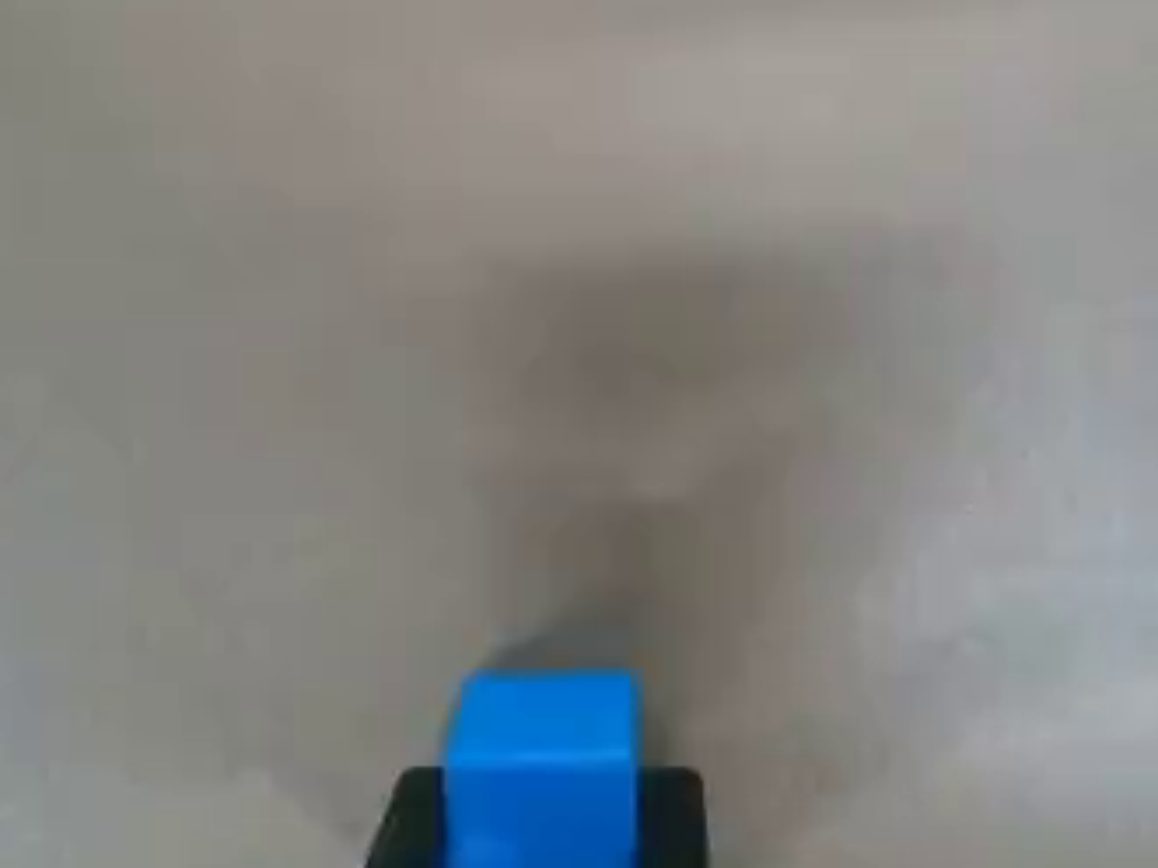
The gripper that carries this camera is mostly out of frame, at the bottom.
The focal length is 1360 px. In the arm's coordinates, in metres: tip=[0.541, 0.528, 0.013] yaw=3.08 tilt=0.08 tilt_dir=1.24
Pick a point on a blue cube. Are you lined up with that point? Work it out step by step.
Blue cube: pixel (544, 852)
Spot straight below the gripper: (560, 827)
Gap right in the image ~ 0.000 m
Gap up in the image ~ 0.009 m
Image right, in the arm's axes = (cos(yaw), sin(yaw)) = (cos(3.08), sin(3.08)) = (-0.998, 0.062)
Image up, in the arm's axes = (-sin(yaw), cos(yaw)) = (-0.062, -0.998)
Move = gap right * image right + gap up * image up = 0.000 * (-0.998, 0.062) + 0.009 * (-0.062, -0.998) = (-0.001, -0.009) m
Target = tip + move = (0.541, 0.528) + (-0.001, -0.009) = (0.540, 0.519) m
Distance to move = sqrt((-0.001)**2 + (-0.009)**2) = 0.009 m
Lined up (within 0.02 m)? 0.009 < 0.02, so yes
